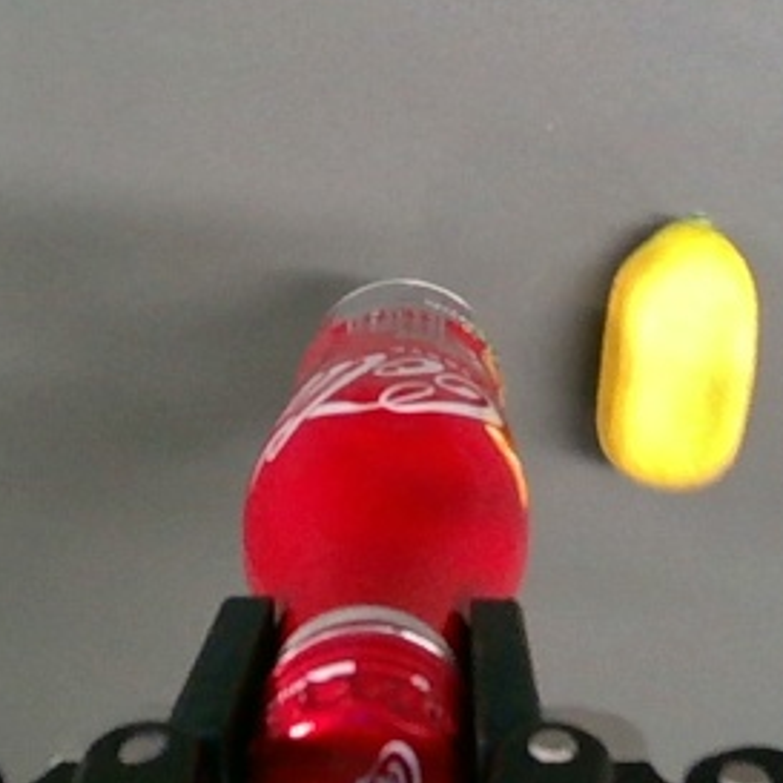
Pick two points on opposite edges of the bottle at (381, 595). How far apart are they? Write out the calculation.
Physical size ≈ 3.6 cm
Edges: (268, 595), (509, 595)
Size in the image = 509 - 268 = 241 px
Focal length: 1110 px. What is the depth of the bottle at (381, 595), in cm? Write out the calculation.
Depth = focal length · physical size / size in the image = 1110 · 3.6 / 241 = 16.6 cm
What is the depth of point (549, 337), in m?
0.380
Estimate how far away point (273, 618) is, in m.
0.151
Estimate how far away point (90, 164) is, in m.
0.366
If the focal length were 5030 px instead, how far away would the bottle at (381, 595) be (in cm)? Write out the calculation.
Depth = focal length · physical size / size in the image = 5030 · 3.6 / 241 = 75.1 cm
